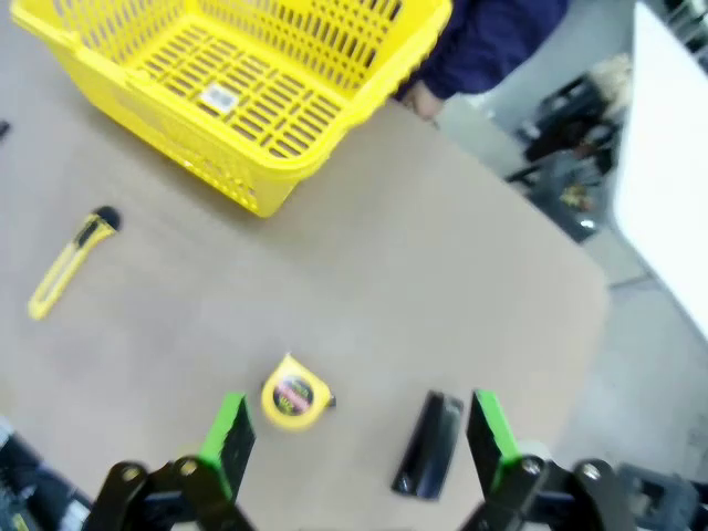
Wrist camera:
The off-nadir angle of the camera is 21°.
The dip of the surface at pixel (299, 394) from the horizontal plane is 4°.
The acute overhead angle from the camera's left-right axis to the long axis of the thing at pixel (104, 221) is 52°.
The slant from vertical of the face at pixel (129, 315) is 90°.
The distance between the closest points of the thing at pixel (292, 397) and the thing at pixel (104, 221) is 8.5 inches.
